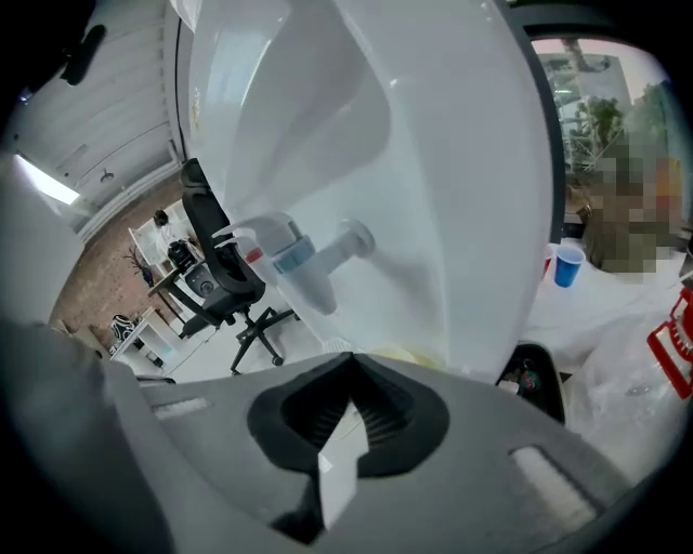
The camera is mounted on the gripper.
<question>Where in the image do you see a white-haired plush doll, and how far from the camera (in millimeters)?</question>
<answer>This image doesn't seem to have a white-haired plush doll in it.</answer>
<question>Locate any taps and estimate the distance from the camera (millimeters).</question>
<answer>309,264, 79 millimetres</answer>
